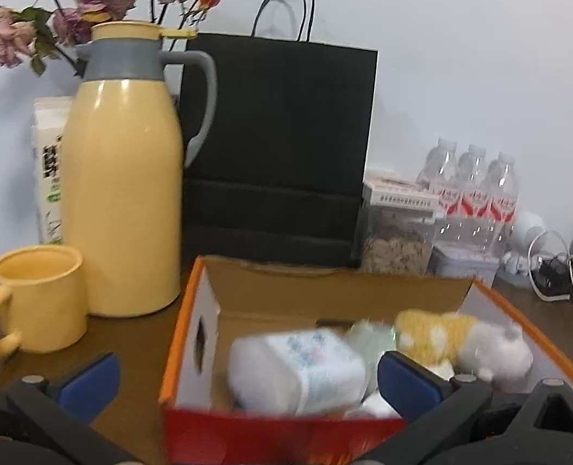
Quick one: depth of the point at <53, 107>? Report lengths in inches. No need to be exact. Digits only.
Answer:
17
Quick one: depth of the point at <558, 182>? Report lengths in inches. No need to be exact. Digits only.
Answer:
27
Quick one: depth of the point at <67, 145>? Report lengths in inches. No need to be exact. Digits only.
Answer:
14
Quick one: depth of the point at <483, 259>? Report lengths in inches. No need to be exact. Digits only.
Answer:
22
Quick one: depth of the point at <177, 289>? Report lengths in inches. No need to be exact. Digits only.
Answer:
18
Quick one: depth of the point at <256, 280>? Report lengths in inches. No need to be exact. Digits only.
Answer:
17
